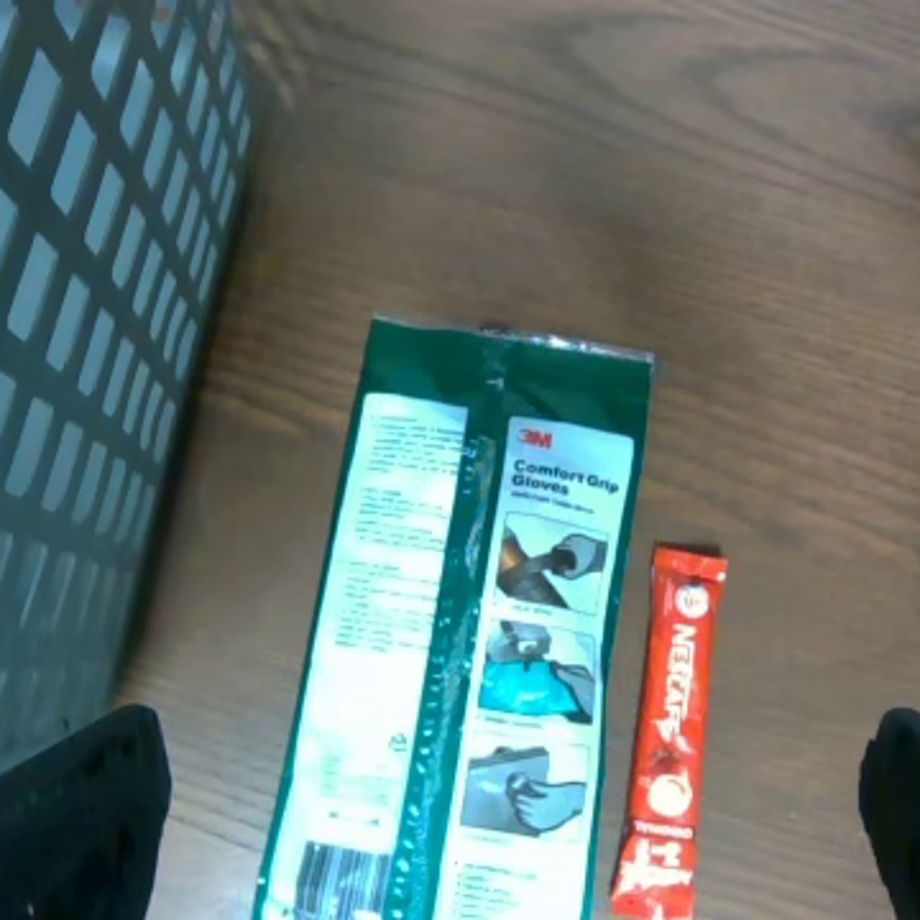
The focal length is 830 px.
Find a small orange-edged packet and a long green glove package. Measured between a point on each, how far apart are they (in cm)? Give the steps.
Small orange-edged packet: pixel (665, 790), depth ≈ 35.4 cm
Long green glove package: pixel (438, 801), depth ≈ 34.2 cm
Offset in the image plane ≈ 9.6 cm
Depth offset = 35.4 - 34.2 = 1.2 cm
Total distance = √(offset in the image plane² + depth offset²) = √(9.6² + 1.2²) = 9.7 cm
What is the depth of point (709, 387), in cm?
41.0
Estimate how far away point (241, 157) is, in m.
0.37
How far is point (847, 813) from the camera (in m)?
0.36
